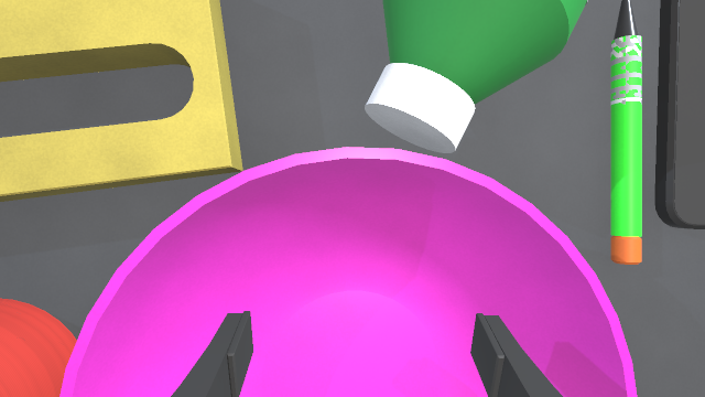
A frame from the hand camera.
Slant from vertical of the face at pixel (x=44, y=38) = 90°
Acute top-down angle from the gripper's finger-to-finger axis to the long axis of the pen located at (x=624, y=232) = 89°
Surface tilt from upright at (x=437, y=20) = 49°
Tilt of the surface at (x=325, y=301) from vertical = 90°
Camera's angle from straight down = 5°
